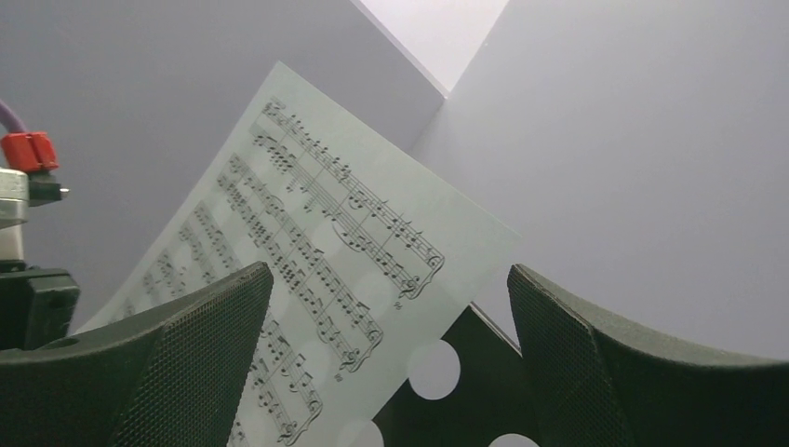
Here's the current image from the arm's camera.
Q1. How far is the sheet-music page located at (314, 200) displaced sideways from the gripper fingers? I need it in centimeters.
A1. 4.1 centimeters to the left

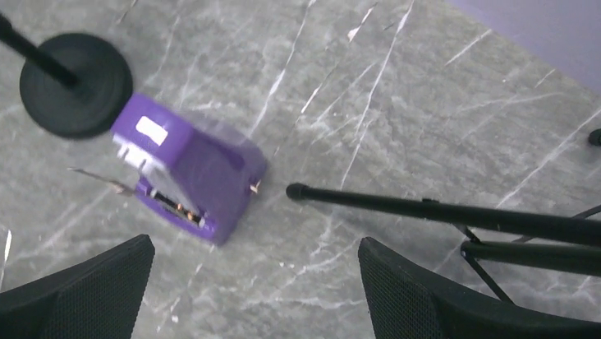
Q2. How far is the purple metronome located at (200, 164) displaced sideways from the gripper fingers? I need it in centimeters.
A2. 3.3 centimeters to the left

